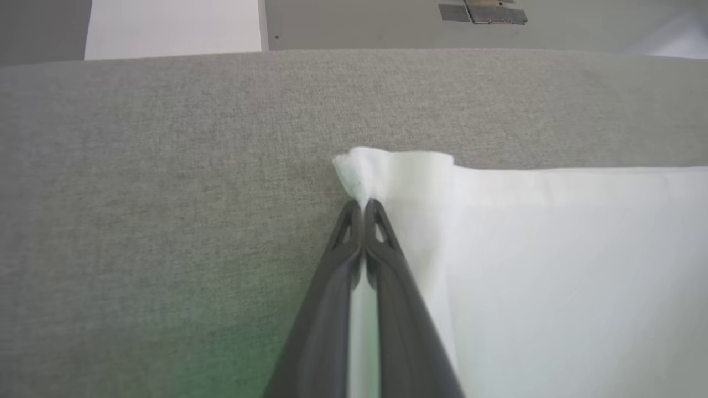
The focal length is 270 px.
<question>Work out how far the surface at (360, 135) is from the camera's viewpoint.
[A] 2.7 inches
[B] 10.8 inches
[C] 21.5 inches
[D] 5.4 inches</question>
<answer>D</answer>
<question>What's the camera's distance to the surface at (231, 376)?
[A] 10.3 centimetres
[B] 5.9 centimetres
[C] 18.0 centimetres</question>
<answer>A</answer>
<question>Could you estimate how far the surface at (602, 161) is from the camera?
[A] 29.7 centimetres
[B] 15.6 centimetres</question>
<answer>B</answer>
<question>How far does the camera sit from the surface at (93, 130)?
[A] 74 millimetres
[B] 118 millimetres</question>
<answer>B</answer>
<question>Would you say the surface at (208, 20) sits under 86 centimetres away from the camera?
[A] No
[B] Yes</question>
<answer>B</answer>
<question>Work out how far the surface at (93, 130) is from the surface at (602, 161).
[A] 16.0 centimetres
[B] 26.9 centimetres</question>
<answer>B</answer>
